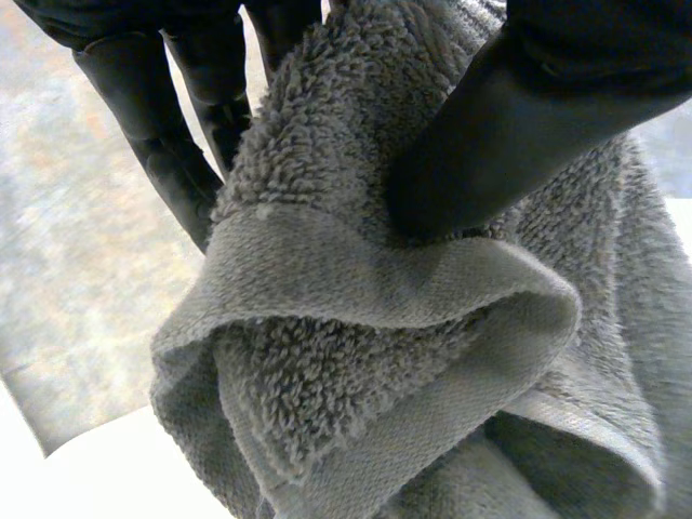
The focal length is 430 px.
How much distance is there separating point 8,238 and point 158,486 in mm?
418

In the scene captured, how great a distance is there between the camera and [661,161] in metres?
0.910

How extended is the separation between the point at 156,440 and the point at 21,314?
283 millimetres

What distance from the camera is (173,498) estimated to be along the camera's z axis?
456mm

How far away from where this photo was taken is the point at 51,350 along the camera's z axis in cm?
64.4

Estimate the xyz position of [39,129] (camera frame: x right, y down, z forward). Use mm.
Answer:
(-434, -189, 594)

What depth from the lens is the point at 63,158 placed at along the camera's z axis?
608mm

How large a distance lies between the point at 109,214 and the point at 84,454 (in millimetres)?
351

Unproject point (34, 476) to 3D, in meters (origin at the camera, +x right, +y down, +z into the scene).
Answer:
(-0.443, 0.302, 0.596)

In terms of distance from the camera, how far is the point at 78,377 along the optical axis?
0.660 meters

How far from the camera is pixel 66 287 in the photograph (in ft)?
2.087

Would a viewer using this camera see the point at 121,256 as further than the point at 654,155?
No

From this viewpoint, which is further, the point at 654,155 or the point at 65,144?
the point at 654,155

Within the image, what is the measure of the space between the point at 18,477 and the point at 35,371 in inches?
5.73

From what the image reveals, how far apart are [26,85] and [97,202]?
0.578 ft

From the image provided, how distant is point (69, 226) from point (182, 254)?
0.162m

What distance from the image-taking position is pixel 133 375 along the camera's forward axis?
68.2 cm

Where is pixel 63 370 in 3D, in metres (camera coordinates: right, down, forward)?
(-0.440, 0.167, 0.652)

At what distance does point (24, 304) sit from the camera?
2.052 ft

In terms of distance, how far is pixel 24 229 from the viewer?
2.003 ft

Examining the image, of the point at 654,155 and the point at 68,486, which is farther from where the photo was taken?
the point at 654,155
